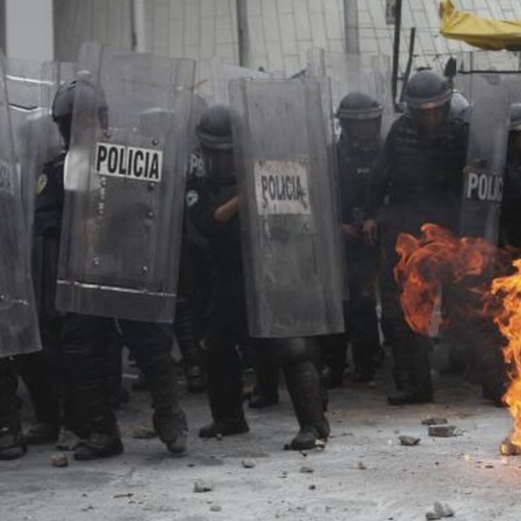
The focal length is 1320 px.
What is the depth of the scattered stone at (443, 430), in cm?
718.0
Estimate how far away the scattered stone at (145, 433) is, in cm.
741.0
